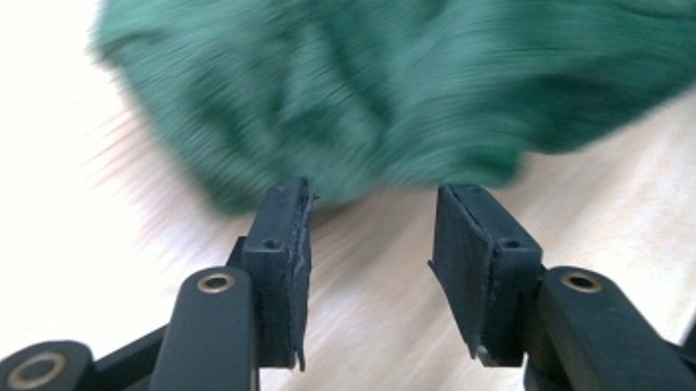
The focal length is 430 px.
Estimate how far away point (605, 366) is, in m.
0.050
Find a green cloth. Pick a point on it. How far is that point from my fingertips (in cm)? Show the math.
Where the fingertips would meet: pixel (366, 217), depth: about 11.4 cm
Green cloth: pixel (405, 60), depth: about 12.1 cm
Ahead = object depth - fingertip depth = 12.1 - 11.4 = 0.7 cm
Right of the fingertips: about 1.2 cm
Down from the fingertips: about -4.4 cm
Distance = sqrt(ahead^2 + right^2 + down^2) = sqrt(0.7^2 + 1.2^2 + (-4.4)^2) = 4.6 cm
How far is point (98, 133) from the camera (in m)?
0.166
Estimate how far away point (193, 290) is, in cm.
6.6
